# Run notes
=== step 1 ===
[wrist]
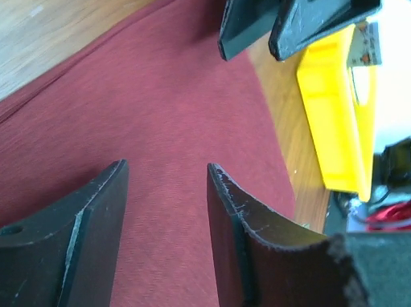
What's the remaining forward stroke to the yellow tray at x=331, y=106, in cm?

About 20.1 centimeters.

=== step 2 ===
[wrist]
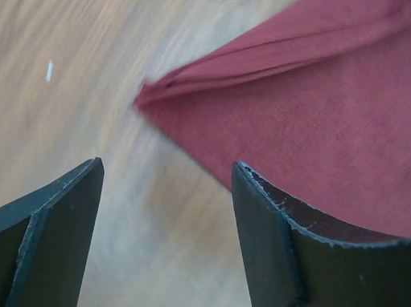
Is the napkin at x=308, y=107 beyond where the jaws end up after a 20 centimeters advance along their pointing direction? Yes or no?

no

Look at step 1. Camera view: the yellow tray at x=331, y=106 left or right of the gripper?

Right for the yellow tray at x=331, y=106.

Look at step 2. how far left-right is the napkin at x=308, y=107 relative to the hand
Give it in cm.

Approximately 11.1 centimeters right.

